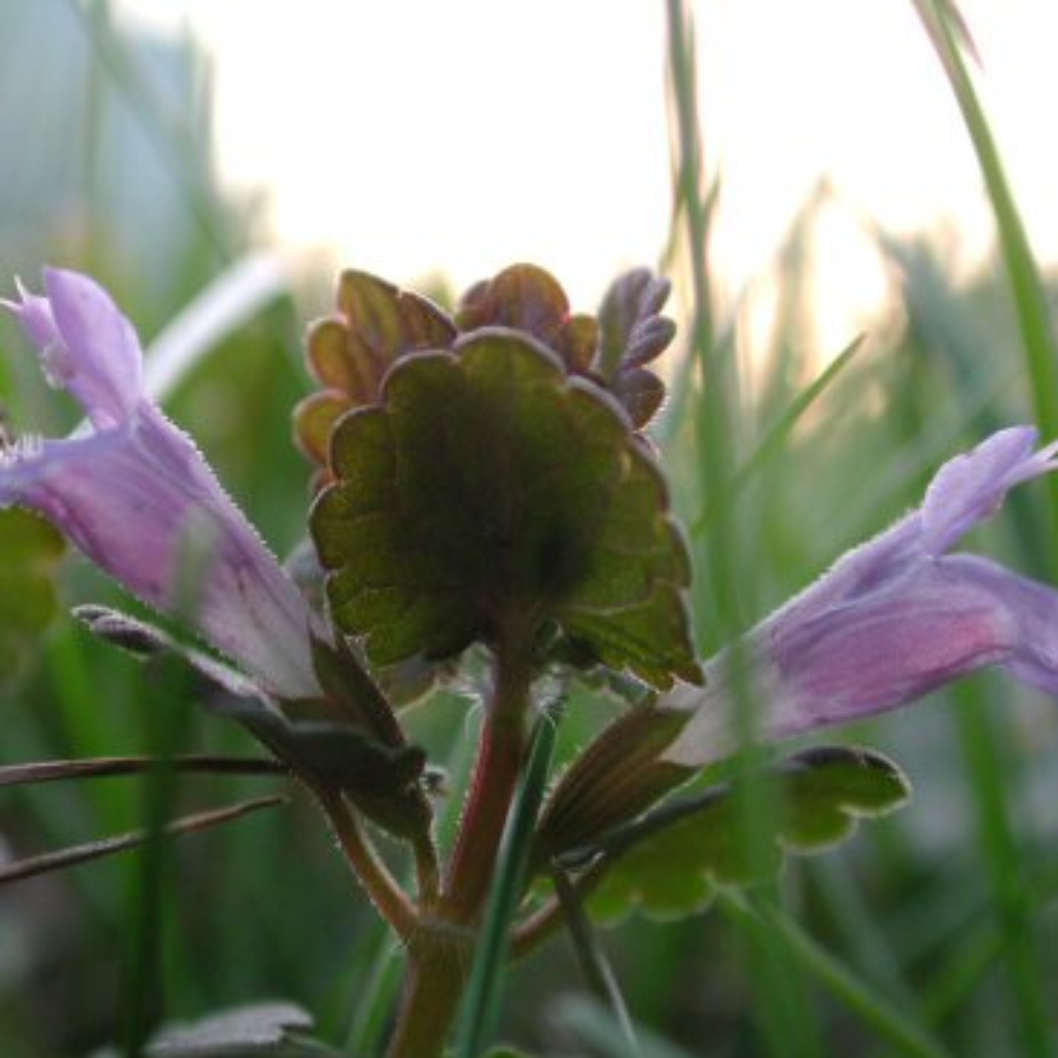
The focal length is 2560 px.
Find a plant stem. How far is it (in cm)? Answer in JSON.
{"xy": [466, 868], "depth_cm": 9.3}
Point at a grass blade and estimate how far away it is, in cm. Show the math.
Pixel: (781, 429)
Edge pixels: (692, 533), (862, 336)
Size in pixels = sqrt((862 - 692)^2 + (533 - 336)^2) = 260 px
Actual size ≈ 1.2 cm
Distance from the camera = focal length * actual size / size in pixels = 2560 * 1.2 / 260 = 11.8 cm
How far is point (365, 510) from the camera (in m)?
0.090
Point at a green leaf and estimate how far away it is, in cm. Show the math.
Pixel: (501, 515)
Edge pixels: (333, 443), (683, 591)
Size in pixels = sqrt((683 - 333)^2 + (591 - 443)^2) = 380 px
Actual size ≈ 1.3 cm
Distance from the camera = focal length * actual size / size in pixels = 2560 * 1.3 / 380 = 8.8 cm
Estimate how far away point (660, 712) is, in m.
0.095
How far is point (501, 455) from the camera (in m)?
0.089
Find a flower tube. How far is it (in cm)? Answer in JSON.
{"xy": [929, 625], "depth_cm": 9.4}
